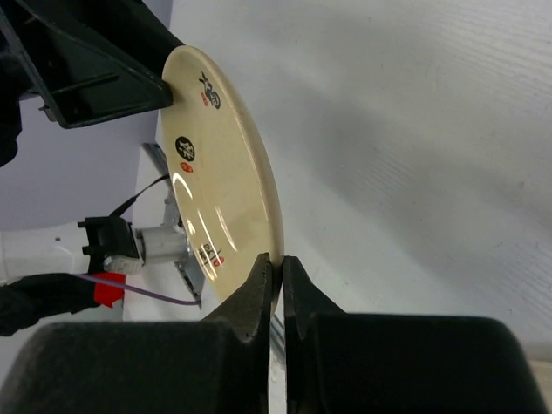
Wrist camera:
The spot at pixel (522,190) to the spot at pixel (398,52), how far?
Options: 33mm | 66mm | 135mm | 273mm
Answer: 135mm
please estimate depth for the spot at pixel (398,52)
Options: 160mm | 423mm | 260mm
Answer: 260mm
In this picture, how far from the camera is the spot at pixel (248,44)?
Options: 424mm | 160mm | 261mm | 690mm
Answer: 424mm
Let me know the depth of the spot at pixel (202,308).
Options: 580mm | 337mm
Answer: 580mm
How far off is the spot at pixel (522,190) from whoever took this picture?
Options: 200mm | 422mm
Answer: 200mm
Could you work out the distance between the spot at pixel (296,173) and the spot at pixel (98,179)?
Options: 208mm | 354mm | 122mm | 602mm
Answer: 602mm
